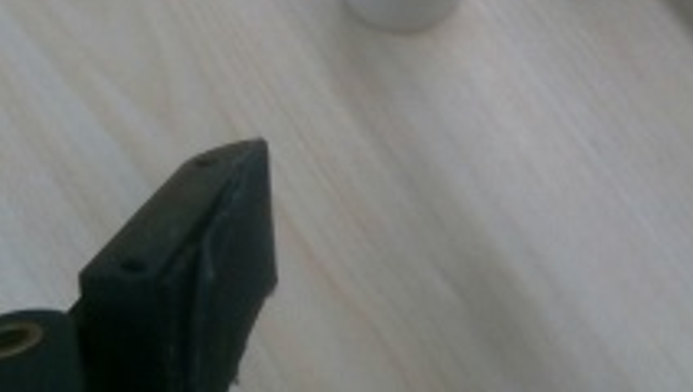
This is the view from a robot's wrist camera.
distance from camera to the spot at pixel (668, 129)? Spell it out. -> One hundred sixty-six millimetres.
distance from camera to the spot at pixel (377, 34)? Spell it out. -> One hundred seventy-one millimetres.
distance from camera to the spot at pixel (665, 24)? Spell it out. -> One hundred seventy millimetres.
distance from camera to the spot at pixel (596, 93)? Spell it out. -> One hundred sixty-eight millimetres.
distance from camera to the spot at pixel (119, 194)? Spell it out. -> One hundred sixty-eight millimetres.
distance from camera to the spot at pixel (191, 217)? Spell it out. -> Eighty millimetres.
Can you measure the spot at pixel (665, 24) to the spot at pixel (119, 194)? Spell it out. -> One hundred thirty-eight millimetres.
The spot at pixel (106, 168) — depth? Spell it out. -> One hundred sixty-eight millimetres.
